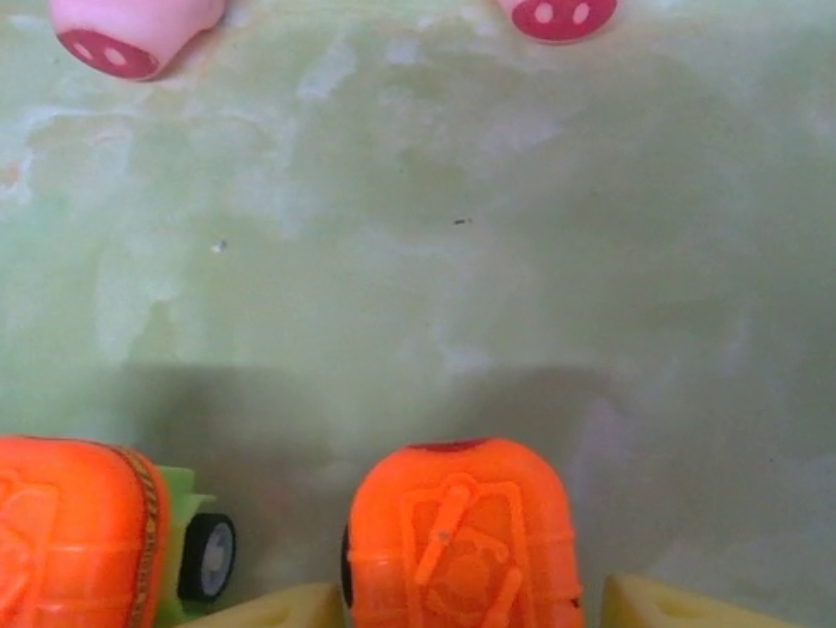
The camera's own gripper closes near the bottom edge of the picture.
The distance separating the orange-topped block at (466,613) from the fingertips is 2.3 cm.
